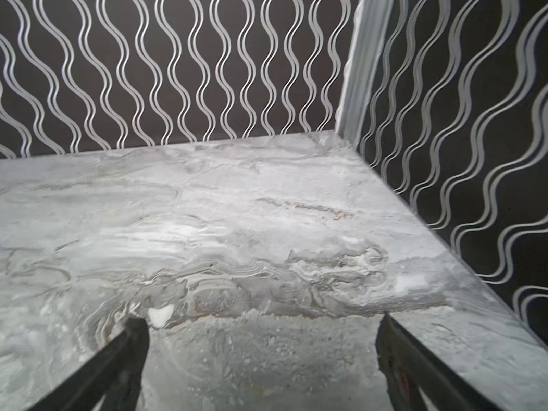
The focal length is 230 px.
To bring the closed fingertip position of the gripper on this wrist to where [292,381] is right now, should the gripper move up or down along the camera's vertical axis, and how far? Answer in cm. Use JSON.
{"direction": "down", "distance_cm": 6.7}

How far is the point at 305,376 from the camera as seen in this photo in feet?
0.549

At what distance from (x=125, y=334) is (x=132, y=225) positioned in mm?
224

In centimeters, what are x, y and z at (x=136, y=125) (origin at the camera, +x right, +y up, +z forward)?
(-25.5, 14.0, 41.6)

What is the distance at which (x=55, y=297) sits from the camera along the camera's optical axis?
0.202 m

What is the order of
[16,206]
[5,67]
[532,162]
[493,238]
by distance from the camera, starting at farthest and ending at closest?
[5,67] → [16,206] → [493,238] → [532,162]

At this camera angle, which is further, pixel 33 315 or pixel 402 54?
pixel 402 54

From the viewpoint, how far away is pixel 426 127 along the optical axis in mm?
326

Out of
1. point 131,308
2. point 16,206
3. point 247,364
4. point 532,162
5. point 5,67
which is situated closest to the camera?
point 247,364

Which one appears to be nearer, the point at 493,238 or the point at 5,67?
the point at 493,238

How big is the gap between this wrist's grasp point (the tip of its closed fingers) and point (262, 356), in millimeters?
99

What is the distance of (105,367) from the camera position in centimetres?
6.7

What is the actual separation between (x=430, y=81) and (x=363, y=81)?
14.2 centimetres

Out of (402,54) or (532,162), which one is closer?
(532,162)

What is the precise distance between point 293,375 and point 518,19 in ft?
1.140

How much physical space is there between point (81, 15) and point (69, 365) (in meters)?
0.417

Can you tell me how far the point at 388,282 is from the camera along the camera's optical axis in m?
0.223

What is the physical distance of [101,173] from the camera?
0.346 meters

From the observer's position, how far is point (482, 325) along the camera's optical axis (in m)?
0.197

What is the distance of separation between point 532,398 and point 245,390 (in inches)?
7.55

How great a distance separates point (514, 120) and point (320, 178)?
0.676 ft

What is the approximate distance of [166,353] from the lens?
174 millimetres

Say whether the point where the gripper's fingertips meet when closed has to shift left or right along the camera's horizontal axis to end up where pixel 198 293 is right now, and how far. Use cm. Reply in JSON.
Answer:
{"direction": "left", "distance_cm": 6.5}

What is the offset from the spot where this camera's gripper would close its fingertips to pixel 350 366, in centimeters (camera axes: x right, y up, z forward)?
(6.0, -6.1, 7.7)

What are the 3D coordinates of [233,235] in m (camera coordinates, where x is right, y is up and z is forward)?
(-0.047, -0.032, 0.262)

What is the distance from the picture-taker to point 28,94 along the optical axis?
358mm

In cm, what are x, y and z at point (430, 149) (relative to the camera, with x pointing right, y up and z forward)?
(21.5, 7.3, 32.6)
